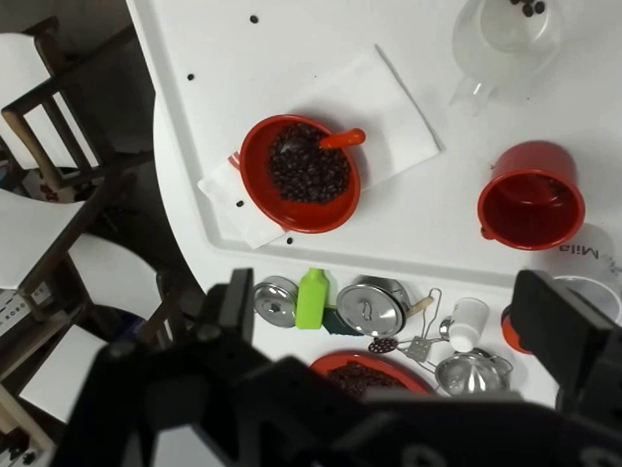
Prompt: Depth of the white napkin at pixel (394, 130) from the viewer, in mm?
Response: 558

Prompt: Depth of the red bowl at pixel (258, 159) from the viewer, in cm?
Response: 61.6

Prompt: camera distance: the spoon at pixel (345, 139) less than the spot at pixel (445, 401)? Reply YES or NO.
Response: NO

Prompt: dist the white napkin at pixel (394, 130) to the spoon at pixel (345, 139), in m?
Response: 0.079

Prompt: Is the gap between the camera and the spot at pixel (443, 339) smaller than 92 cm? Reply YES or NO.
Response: YES

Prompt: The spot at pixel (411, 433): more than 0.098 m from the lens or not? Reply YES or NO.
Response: NO

